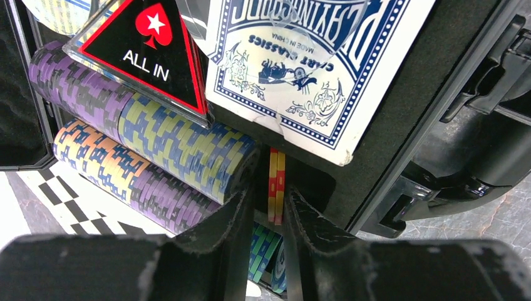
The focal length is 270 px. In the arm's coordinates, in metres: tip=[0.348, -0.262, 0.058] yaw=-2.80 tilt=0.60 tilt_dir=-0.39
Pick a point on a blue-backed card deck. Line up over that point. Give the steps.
Blue-backed card deck: pixel (317, 108)
Going straight down, the gripper lands at: (266, 185)
Error right in the image ≈ 0.030 m
Error up in the image ≈ 0.054 m
Image right, in the arm's axes = (cos(yaw), sin(yaw)) = (cos(-2.80), sin(-2.80)) = (-0.942, -0.335)
Image up, in the arm's axes = (-sin(yaw), cos(yaw)) = (0.335, -0.942)
Move = error right * image right + error up * image up = 0.030 * (-0.942, -0.335) + 0.054 * (0.335, -0.942) = (-0.010, -0.061) m
Target = tip + move = (0.348, -0.262) + (-0.010, -0.061) = (0.338, -0.323) m
Length of the move = sqrt((-0.010)^2 + (-0.061)^2) = 0.062 m
Lined up before moving (within 0.02 m)? 0.062 >= 0.02, so no
